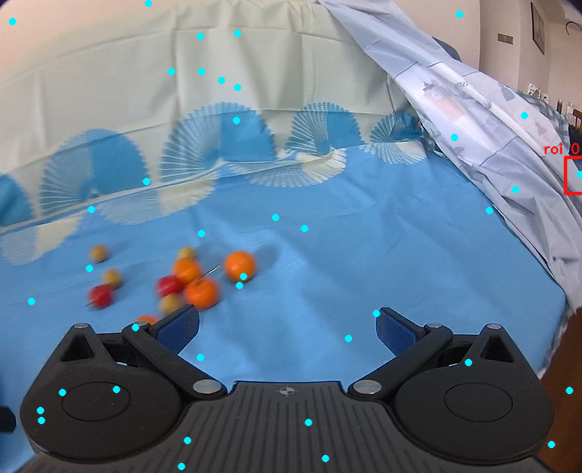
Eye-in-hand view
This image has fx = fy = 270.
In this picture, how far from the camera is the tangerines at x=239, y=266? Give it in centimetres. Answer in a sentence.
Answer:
The tangerines at x=239, y=266 has a depth from the camera of 31.2cm.
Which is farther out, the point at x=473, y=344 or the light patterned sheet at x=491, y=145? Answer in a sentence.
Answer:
Out of the point at x=473, y=344 and the light patterned sheet at x=491, y=145, the one further from the camera is the light patterned sheet at x=491, y=145.
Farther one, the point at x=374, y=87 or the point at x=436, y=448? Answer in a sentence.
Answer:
In terms of distance to the camera, between the point at x=374, y=87 and the point at x=436, y=448 the larger belongs to the point at x=374, y=87.
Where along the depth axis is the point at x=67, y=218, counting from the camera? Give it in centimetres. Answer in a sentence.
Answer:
The point at x=67, y=218 is at a depth of 43.0cm.
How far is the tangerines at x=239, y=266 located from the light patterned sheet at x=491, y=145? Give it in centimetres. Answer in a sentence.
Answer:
Going straight from the tangerines at x=239, y=266 to the light patterned sheet at x=491, y=145 covers 64.4cm.
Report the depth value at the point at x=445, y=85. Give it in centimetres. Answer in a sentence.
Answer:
In camera coordinates, the point at x=445, y=85 has a depth of 53.6cm.
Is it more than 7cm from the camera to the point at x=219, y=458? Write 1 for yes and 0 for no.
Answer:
0
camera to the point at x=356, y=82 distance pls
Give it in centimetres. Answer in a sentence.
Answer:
Looking through the camera, the point at x=356, y=82 is about 65.5cm away.
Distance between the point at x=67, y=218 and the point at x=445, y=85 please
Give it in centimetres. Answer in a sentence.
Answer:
A straight line from the point at x=67, y=218 to the point at x=445, y=85 would be 95.1cm long.
